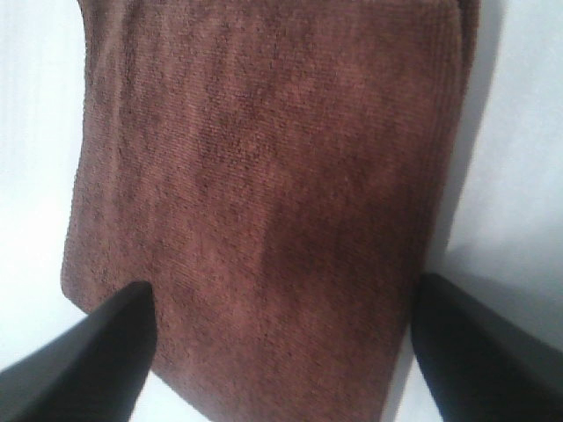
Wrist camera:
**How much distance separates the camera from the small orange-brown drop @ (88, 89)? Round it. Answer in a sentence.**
I can't answer that: there isn't a small orange-brown drop in the photo.

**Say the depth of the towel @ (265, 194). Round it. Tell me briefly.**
Looks like 14 cm.

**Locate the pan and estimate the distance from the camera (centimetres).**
I don't see a pan.

